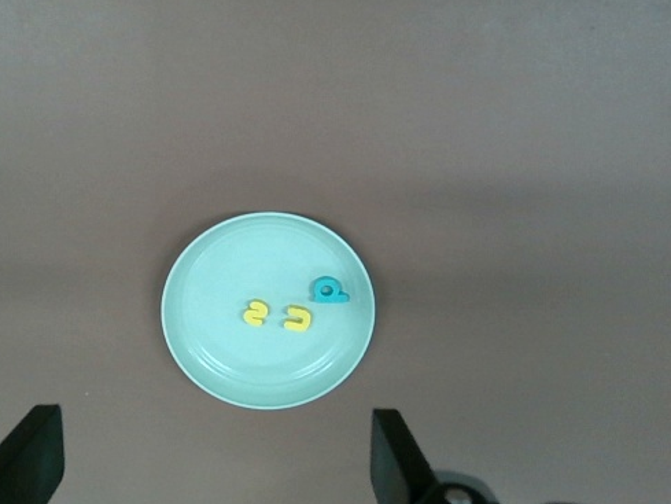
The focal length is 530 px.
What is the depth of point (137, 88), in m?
0.463
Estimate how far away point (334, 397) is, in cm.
54.0
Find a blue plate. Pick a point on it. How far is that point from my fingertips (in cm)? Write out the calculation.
Where the fingertips would meet: pixel (222, 420), depth ≈ 16.4 cm
Blue plate: pixel (271, 301), depth ≈ 51.0 cm
Forward = object depth - fingertip depth = 51.0 - 16.4 = 34.6 cm
Right of the fingertips ≈ 2.4 cm
Down from the fingertips ≈ 1.1 cm
Distance = sqrt(forward^2 + right^2 + down^2) = sqrt(34.6^2 + 2.4^2 + 1.1^2) = 34.7 cm
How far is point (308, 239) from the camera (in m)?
0.493
